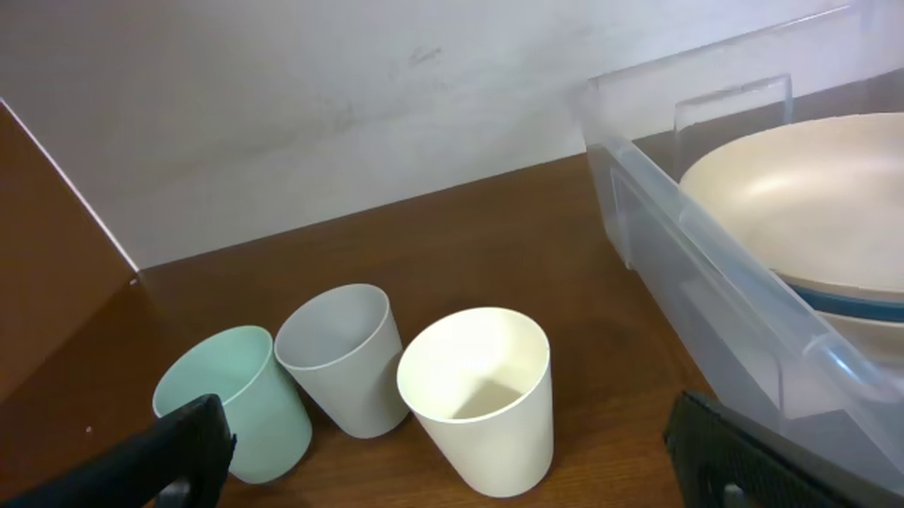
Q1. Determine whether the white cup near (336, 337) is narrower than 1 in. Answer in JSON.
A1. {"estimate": false}

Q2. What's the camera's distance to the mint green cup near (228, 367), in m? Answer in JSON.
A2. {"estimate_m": 0.321}

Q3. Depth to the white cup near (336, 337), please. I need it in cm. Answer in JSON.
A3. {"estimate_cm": 32.7}

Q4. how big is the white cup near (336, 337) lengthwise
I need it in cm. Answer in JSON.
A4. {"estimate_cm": 9.8}

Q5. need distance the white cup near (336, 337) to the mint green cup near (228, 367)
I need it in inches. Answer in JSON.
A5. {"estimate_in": 3.1}

